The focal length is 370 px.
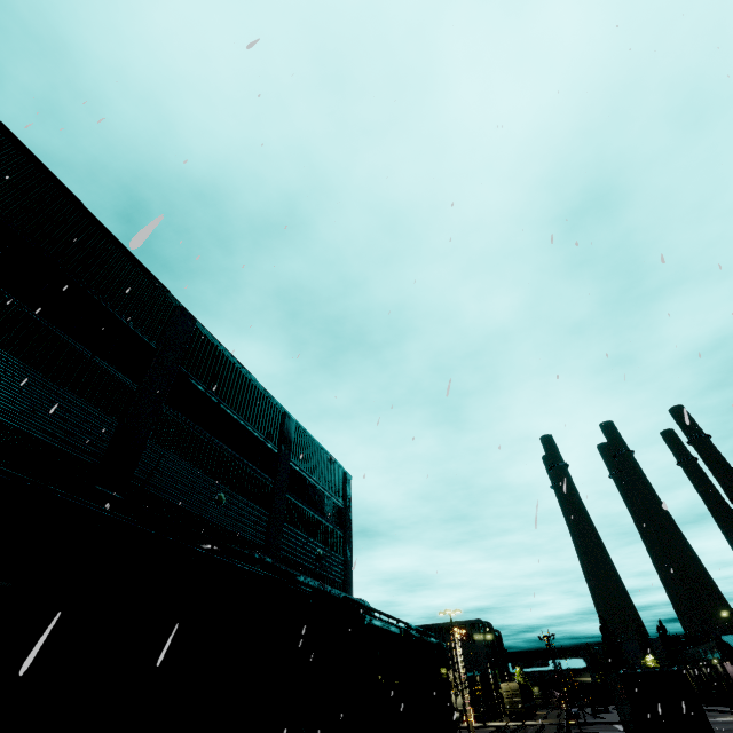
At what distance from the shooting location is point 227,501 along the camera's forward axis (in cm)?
1430

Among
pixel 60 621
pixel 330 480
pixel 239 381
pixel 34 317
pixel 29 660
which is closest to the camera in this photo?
pixel 29 660

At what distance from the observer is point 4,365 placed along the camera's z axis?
865cm

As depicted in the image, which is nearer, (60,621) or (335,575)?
(60,621)

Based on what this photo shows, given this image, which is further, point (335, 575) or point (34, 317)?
point (335, 575)

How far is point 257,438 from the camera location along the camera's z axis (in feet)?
57.2

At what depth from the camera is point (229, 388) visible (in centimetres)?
1641

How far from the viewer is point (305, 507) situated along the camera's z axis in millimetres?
19609

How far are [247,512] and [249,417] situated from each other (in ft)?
13.8

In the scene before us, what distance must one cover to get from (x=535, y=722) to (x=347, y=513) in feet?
169

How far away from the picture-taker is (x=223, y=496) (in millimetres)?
13820

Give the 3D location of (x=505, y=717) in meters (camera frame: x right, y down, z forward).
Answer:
(24.80, 62.56, 65.31)

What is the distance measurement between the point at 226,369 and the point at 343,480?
12605 millimetres

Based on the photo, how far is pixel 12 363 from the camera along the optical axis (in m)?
8.81

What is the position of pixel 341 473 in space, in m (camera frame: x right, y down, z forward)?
(-1.71, 7.45, 25.48)

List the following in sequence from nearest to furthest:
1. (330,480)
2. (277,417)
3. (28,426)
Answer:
(28,426) < (277,417) < (330,480)

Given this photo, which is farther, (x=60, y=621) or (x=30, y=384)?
(x=30, y=384)

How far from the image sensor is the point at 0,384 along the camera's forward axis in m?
8.48

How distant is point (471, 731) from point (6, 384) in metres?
48.1

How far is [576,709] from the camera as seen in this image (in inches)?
1361

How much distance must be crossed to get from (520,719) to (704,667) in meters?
36.2

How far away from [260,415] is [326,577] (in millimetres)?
9589

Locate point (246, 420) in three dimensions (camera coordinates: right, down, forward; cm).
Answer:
(-553, 251, 1694)
